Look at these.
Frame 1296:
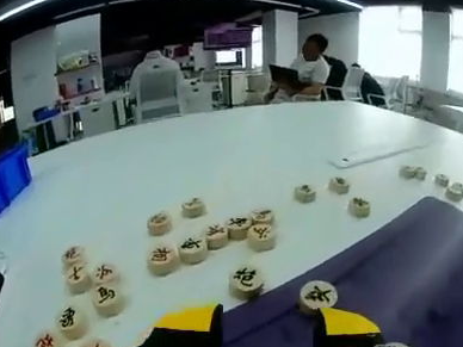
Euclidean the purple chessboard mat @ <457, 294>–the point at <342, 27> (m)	6.31
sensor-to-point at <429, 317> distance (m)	0.12
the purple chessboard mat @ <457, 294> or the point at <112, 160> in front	purple chessboard mat @ <457, 294>
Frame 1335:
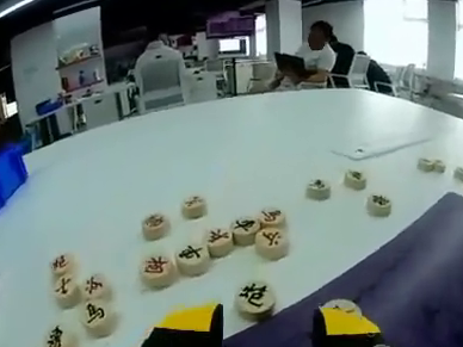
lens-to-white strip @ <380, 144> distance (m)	0.39
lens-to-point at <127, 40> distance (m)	4.58
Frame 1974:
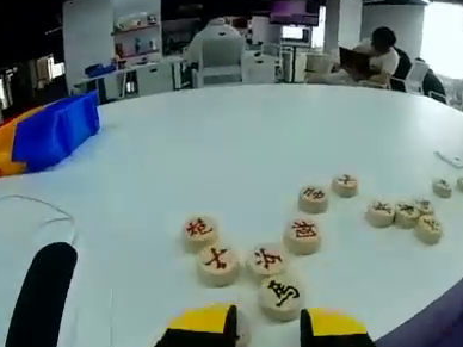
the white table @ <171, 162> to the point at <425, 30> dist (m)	5.98
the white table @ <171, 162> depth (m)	0.30
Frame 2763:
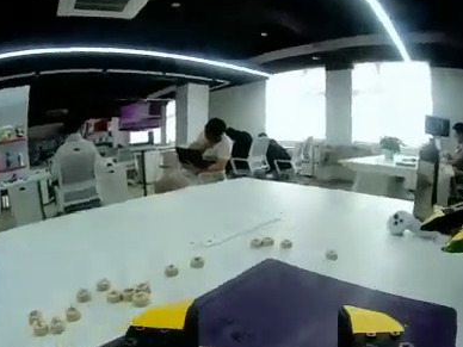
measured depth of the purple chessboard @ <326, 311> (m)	0.29
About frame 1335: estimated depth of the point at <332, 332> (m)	0.07
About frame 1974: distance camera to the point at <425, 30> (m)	3.46
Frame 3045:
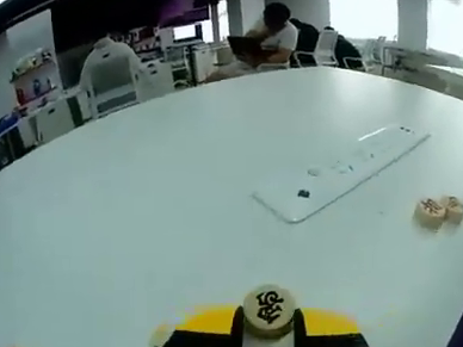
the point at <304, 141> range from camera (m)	0.31
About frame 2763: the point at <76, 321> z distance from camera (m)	0.27
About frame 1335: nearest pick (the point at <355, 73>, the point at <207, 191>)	point at <207, 191>
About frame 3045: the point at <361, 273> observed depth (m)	0.13
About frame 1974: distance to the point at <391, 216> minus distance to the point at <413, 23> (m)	-3.51
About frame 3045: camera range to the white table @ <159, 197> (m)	0.24
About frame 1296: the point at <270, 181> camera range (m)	0.35
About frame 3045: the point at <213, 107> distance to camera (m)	0.49
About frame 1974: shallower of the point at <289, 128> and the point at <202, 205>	point at <202, 205>
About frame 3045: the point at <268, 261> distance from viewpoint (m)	0.16
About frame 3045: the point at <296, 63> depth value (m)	2.95
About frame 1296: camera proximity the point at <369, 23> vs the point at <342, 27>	point at <369, 23>
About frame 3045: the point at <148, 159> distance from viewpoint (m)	0.32
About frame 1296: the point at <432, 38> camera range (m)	3.02
